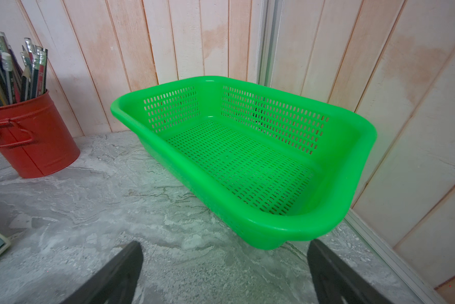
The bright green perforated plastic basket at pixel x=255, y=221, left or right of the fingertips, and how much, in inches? Right: 0.8 inches
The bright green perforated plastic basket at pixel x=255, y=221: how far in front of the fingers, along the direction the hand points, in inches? Approximately 1.1 inches
